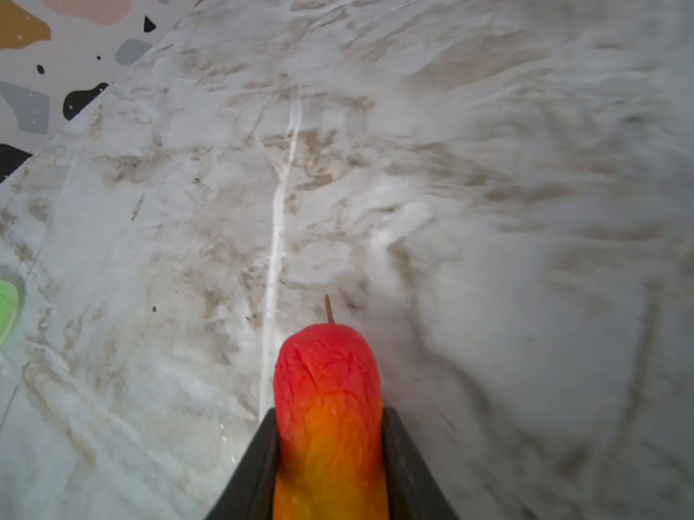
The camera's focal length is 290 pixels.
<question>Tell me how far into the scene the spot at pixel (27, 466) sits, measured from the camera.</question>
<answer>137 mm</answer>
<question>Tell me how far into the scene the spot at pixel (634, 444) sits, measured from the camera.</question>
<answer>96 mm</answer>
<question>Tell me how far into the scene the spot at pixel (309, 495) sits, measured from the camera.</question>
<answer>72 mm</answer>
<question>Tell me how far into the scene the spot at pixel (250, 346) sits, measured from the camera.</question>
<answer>131 mm</answer>
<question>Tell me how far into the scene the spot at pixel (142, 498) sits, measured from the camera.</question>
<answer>121 mm</answer>
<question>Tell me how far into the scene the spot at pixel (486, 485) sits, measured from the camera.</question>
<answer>100 mm</answer>
